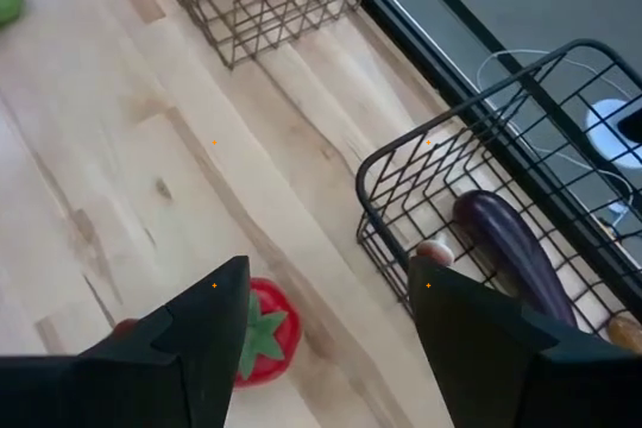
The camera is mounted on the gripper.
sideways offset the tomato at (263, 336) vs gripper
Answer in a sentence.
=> The left/right displacement of the tomato at (263, 336) relative to the tool tip is 1.4 inches left.
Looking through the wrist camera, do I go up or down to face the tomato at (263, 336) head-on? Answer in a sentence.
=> Judging by the wrist camera, the tool tip reaches alignment with the tomato at (263, 336) by moving down.
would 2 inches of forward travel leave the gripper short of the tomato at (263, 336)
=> Yes
